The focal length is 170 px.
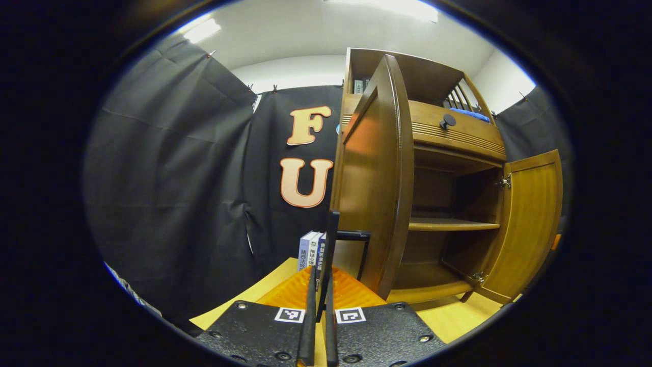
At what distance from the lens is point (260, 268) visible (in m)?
0.935

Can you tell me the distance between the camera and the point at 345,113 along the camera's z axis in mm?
383

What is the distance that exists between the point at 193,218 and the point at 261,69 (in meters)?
2.329

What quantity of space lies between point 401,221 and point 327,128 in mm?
892

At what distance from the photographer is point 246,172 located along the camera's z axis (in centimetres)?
95.2

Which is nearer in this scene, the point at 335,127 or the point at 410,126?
the point at 410,126

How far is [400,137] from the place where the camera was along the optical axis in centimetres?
12.3

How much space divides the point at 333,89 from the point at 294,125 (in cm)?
40.0

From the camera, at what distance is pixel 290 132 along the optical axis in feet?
3.153

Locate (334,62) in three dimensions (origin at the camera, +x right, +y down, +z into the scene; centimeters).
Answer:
(10.7, -144.0, 121.2)

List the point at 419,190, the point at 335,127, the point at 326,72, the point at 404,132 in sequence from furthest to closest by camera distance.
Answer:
the point at 326,72
the point at 335,127
the point at 419,190
the point at 404,132

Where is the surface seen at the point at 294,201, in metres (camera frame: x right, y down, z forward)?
(-0.170, 0.101, 0.928)

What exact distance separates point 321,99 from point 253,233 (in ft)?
3.576

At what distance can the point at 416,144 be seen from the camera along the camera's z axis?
0.353 meters

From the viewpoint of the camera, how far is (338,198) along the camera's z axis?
35.2 cm

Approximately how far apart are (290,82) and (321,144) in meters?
0.979

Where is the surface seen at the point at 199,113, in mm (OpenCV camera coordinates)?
(-657, -436, 589)

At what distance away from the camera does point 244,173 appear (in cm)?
94.8

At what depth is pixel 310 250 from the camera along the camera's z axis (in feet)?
1.761

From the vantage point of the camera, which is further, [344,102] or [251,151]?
[251,151]

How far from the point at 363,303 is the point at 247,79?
2527 mm

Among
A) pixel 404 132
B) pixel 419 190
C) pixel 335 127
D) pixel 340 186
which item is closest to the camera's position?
pixel 404 132
